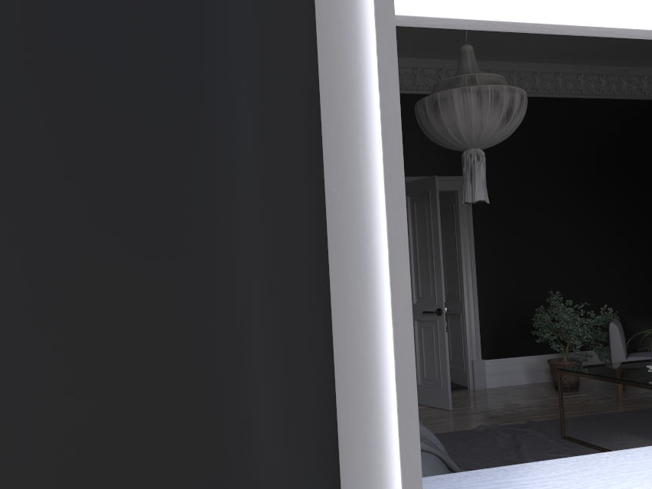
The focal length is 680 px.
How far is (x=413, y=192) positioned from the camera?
7.24 meters

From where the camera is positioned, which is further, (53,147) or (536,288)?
(536,288)

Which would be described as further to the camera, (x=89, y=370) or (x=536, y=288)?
(x=536, y=288)

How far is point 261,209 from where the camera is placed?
1.15m

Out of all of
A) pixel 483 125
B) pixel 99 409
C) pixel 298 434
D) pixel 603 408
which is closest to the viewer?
pixel 99 409

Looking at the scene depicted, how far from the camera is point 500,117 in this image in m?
4.59

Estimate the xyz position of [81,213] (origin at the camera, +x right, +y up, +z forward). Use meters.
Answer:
(-0.39, 0.05, 1.06)

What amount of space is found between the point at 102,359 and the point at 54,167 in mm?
311

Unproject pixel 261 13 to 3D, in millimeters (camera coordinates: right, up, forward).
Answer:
(-111, 398, 1169)

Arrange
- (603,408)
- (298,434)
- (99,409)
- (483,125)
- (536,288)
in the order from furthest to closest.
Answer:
(536,288) → (603,408) → (483,125) → (298,434) → (99,409)

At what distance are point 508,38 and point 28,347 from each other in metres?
7.33

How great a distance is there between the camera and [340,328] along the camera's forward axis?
44.2 inches

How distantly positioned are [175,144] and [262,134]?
148mm

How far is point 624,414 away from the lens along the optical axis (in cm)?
625

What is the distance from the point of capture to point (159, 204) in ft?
3.60

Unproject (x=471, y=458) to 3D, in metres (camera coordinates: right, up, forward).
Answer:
(1.07, -1.57, 5.01)

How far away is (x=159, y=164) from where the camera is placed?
1102mm

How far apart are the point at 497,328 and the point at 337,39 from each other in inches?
296

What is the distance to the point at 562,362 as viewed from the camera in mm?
7506

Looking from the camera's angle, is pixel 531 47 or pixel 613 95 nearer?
pixel 531 47

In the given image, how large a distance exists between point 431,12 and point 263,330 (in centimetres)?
66

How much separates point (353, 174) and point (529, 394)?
7.07 metres

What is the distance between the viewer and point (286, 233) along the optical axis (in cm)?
115
